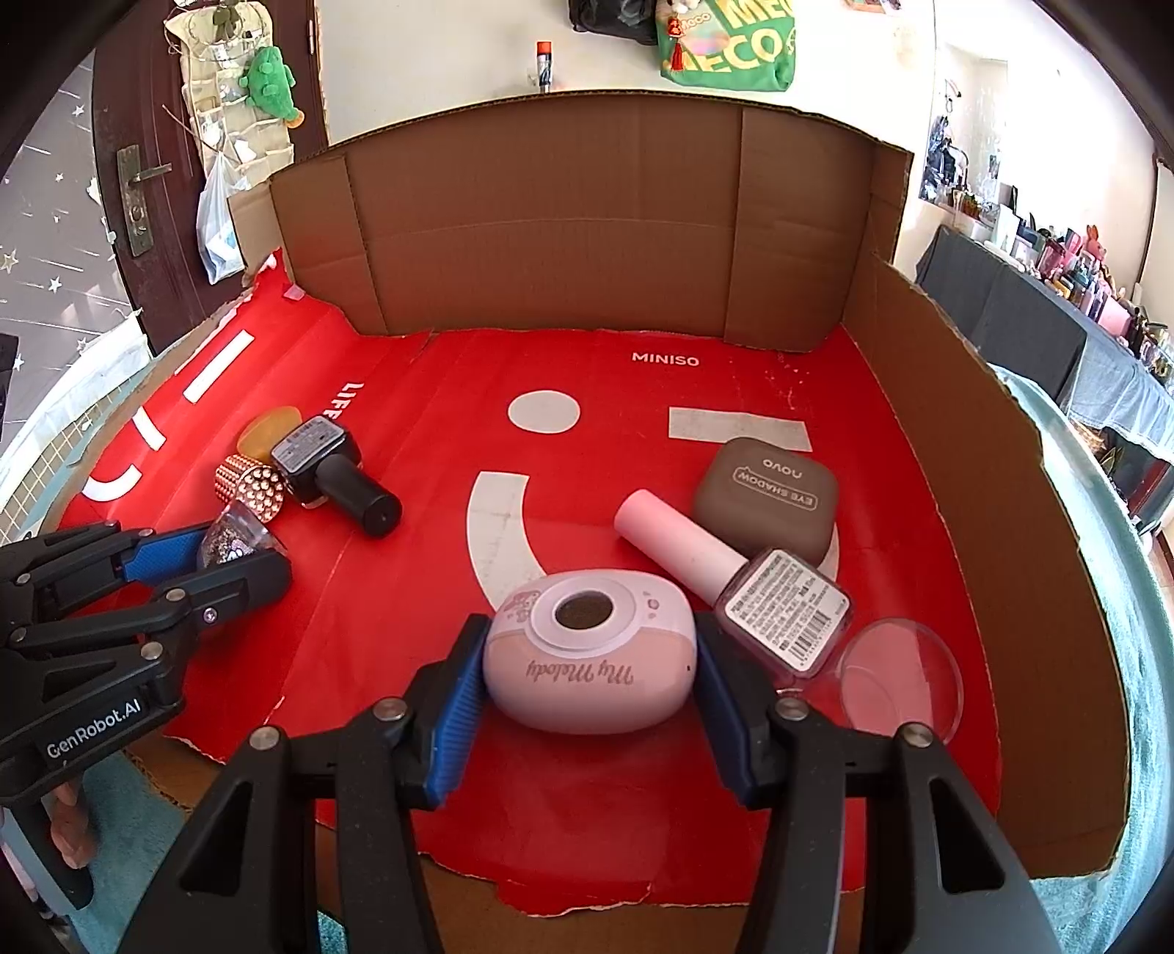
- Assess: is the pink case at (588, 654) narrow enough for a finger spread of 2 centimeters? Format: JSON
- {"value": false}
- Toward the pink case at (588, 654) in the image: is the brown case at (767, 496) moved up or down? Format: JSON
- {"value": "down"}
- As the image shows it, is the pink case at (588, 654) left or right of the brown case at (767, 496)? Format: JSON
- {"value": "left"}
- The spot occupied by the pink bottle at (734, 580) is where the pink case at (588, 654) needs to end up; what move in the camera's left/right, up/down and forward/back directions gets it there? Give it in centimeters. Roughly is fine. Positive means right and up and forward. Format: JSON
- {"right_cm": 4, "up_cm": 1, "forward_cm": 3}
